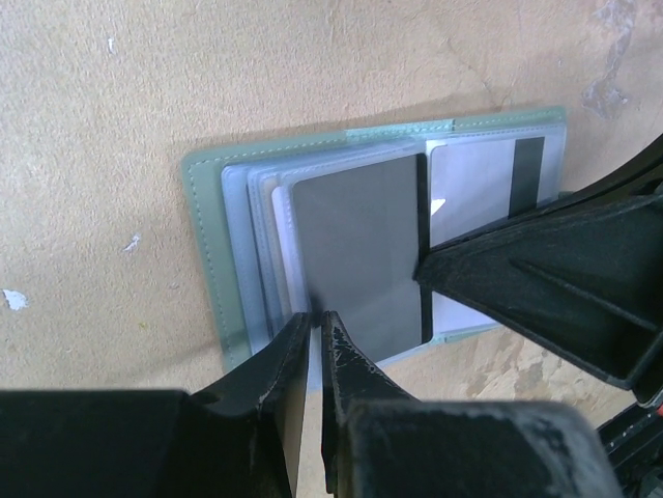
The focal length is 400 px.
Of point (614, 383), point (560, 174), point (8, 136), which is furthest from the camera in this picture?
point (560, 174)

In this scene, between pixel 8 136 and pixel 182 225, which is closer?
pixel 8 136

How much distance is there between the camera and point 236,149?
0.450ft

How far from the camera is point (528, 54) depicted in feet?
0.587

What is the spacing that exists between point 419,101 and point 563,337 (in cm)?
10.6

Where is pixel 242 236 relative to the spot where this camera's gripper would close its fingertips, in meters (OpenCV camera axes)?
(-0.025, -0.031, -0.005)

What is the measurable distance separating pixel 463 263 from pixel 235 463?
0.406ft

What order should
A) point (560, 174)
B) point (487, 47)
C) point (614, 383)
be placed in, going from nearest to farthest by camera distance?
point (614, 383) → point (487, 47) → point (560, 174)

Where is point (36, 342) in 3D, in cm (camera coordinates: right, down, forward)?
(-9.6, 2.9, 12.8)

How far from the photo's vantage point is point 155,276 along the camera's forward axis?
0.137 meters

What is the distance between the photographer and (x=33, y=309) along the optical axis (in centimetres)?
12.4

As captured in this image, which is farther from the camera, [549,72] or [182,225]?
[549,72]

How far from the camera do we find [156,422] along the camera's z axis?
3.1cm

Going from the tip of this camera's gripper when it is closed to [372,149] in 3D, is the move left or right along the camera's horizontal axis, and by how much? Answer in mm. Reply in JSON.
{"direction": "right", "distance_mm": 22}

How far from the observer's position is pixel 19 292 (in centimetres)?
12.1

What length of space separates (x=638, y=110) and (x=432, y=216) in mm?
154

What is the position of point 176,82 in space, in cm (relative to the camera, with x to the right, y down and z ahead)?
(-5.0, -5.3, 12.4)

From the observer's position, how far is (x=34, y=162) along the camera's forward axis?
11.4cm

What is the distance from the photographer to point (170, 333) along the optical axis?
0.145m

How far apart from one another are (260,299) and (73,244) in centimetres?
6.4

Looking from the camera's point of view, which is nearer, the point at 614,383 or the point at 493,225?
the point at 614,383

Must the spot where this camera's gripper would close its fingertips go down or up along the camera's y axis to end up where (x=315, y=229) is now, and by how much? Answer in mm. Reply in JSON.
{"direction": "up", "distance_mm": 33}

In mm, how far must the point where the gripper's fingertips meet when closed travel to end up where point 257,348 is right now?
29

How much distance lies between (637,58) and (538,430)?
0.257 m

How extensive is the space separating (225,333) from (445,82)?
134 mm

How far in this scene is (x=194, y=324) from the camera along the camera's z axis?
0.148 meters

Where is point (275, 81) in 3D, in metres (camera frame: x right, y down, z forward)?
(-0.021, -0.058, 0.136)
